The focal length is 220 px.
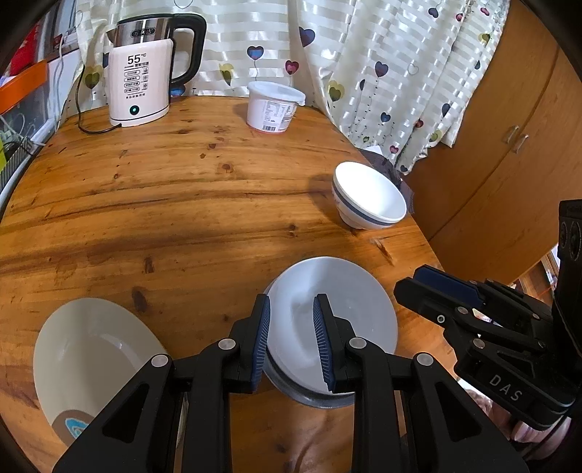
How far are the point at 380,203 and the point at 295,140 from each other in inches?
8.75

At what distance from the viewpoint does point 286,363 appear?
130 millimetres

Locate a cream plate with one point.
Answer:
(87,357)

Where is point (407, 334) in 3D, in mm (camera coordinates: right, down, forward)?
(148, 112, 235)

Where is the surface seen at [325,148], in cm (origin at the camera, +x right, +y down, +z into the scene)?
(7.5, -20.2, 44.0)

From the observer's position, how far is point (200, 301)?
194 millimetres

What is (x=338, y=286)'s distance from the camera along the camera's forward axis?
0.18 m

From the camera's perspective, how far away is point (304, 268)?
171mm

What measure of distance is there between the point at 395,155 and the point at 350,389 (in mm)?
1050

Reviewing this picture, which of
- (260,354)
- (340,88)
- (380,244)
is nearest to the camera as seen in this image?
(260,354)

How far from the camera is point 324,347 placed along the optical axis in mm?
85

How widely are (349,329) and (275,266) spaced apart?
15.7 centimetres

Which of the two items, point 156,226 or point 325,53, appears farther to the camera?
point 325,53

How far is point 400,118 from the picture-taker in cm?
74.8

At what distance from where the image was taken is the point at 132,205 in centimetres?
22.7

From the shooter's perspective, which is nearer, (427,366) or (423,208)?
(427,366)

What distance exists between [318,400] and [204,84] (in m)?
0.67

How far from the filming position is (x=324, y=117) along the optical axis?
0.58 metres
